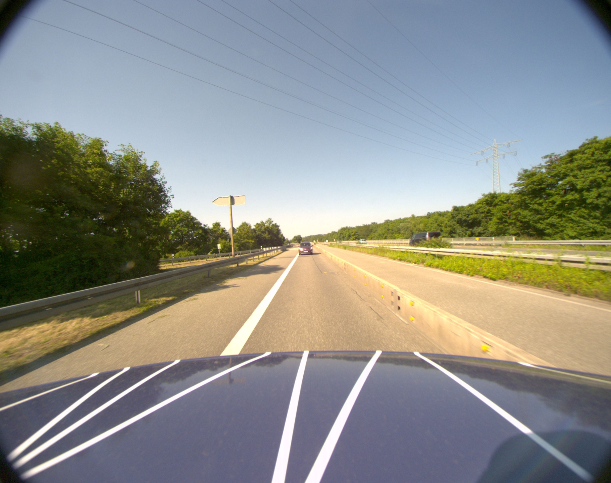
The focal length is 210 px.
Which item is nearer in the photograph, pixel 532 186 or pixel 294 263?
pixel 294 263

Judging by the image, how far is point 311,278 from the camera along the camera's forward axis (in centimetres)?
960

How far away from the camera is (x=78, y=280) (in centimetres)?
817

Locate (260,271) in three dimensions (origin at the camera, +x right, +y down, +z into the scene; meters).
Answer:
(-2.70, 1.61, 12.65)

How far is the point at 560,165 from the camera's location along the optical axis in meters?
20.6

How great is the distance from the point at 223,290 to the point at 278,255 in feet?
58.5

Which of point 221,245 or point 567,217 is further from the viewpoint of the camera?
point 221,245

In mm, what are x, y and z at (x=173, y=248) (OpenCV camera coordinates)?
(-23767, 905, 38207)

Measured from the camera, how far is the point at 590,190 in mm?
17845

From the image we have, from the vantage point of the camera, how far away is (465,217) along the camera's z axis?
32.2 metres

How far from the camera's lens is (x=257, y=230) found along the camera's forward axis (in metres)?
56.5

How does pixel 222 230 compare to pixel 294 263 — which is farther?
pixel 222 230

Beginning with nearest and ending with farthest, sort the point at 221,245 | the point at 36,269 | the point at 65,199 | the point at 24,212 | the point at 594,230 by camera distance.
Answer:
the point at 36,269 < the point at 24,212 < the point at 65,199 < the point at 594,230 < the point at 221,245

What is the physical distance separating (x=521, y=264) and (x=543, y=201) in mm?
23702

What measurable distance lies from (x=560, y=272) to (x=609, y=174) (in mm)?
20630

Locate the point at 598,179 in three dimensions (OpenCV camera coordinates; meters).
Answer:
(23.24, -5.10, 17.09)

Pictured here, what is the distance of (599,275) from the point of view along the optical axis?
17.9ft

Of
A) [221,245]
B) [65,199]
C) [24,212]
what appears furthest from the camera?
[221,245]

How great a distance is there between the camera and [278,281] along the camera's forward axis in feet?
30.3

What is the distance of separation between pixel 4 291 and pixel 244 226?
4899 cm

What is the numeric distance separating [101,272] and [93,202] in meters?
5.03

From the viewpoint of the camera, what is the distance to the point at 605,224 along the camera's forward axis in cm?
1780

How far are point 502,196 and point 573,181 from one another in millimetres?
12067
